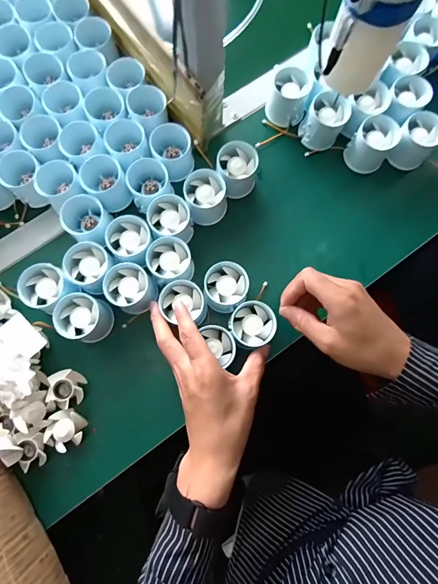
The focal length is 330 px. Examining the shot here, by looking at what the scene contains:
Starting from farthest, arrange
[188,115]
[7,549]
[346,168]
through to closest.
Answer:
1. [346,168]
2. [188,115]
3. [7,549]

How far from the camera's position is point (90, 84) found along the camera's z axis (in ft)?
1.48

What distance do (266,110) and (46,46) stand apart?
321mm

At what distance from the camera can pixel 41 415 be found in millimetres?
373

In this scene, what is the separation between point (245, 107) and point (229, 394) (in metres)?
0.40

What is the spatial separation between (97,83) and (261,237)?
0.31 meters

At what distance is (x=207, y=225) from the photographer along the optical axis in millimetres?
439

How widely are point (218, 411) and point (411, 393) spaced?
7.38 inches

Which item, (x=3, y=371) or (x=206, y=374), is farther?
(x=3, y=371)

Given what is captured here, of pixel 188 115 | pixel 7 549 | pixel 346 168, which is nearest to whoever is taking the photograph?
pixel 7 549

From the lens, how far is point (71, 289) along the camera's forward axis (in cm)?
38.2

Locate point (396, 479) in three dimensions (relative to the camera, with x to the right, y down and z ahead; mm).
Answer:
(271, 286, 495)

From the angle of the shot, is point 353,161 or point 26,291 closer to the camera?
point 26,291

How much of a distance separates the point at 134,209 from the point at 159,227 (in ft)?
0.20

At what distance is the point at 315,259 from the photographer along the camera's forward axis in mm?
438

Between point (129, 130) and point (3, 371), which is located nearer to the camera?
point (3, 371)

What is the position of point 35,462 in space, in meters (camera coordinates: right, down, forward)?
(-0.213, 0.199, 0.378)

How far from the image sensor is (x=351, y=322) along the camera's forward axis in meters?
0.31

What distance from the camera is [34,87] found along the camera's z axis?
1.434 ft

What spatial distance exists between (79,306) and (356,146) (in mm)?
408

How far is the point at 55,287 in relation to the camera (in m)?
0.39

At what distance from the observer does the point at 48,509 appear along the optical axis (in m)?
0.37

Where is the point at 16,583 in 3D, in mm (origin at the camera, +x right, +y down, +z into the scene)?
(-190, 274, 306)
